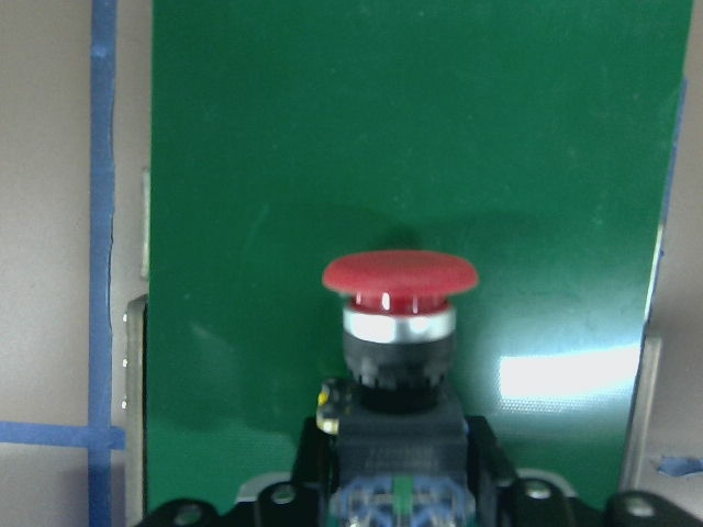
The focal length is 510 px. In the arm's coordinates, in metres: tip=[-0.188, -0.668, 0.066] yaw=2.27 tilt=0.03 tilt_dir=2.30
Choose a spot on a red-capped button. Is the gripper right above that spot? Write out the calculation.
Red-capped button: at (397, 282)
Where the gripper would land: (394, 447)
Gap right in the picture ≈ -0.002 m
Gap up in the picture ≈ 0.057 m
Picture right, in the arm's axes = (cos(yaw), sin(yaw)) = (cos(2.27), sin(2.27)) = (-0.644, 0.765)
Picture up, in the arm's axes = (-sin(yaw), cos(yaw)) = (-0.765, -0.644)
Move = gap right · picture right + gap up · picture up = -0.002 · (-0.644, 0.765) + 0.057 · (-0.765, -0.644) = (-0.042, -0.038) m
Target = tip + move = (-0.188, -0.668) + (-0.042, -0.038) = (-0.230, -0.706) m
Length of the move = √((-0.042)² + (-0.038)²) = 0.057 m
Lined up (within 0.02 m)? 0.057 ≥ 0.02, so no
